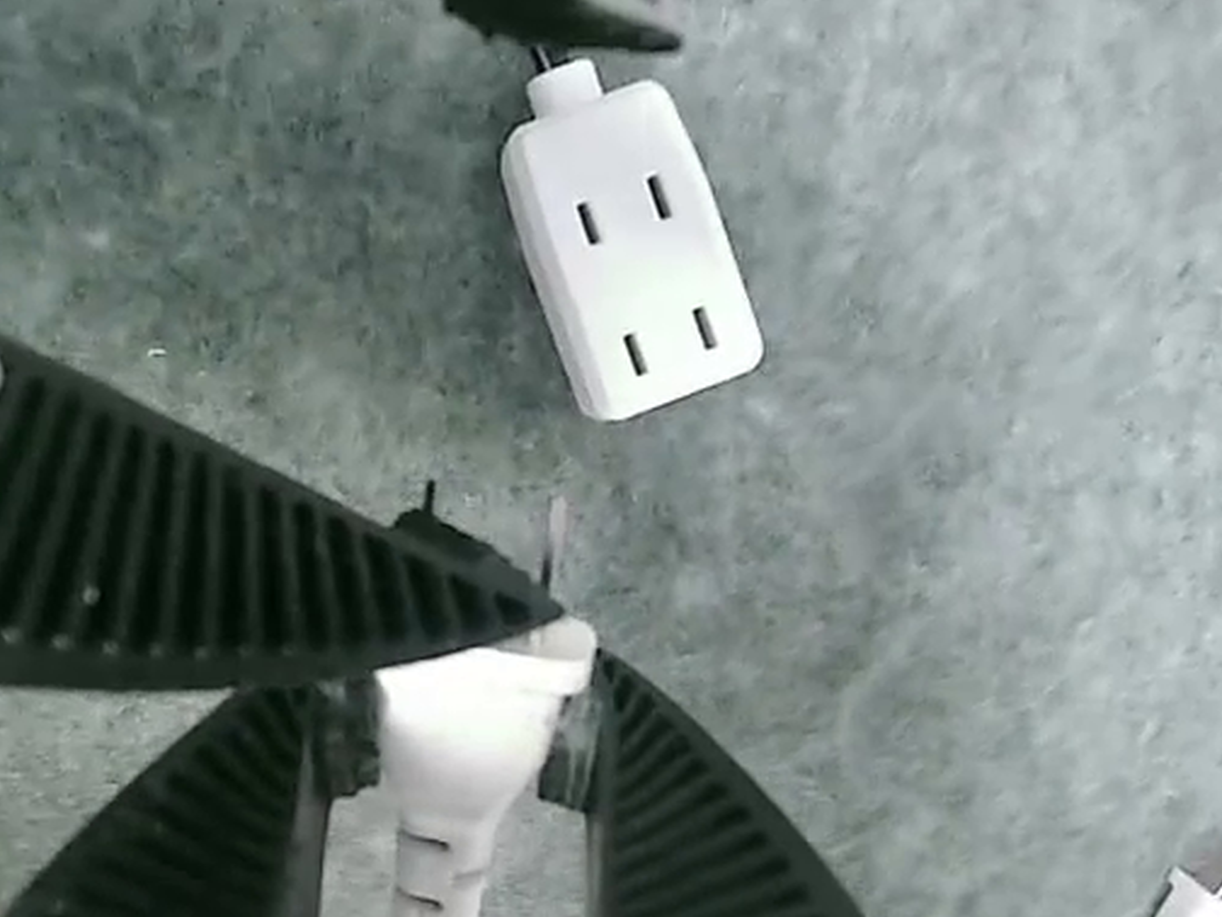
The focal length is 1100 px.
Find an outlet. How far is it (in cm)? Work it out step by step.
Pixel: (631, 251)
Edge pixels: (560, 66), (680, 397)
Span in the image = sqrt((680 - 560)^2 + (397 - 66)^2) = 352 px
True span: about 6.1 cm
Depth = focal length * true span / span in the image = 1100 * 6.1 / 352 = 19.1 cm
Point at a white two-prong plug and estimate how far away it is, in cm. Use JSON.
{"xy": [457, 736], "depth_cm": 12.2}
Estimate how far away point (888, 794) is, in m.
0.24
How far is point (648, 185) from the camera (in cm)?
18.3
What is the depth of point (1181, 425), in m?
0.23
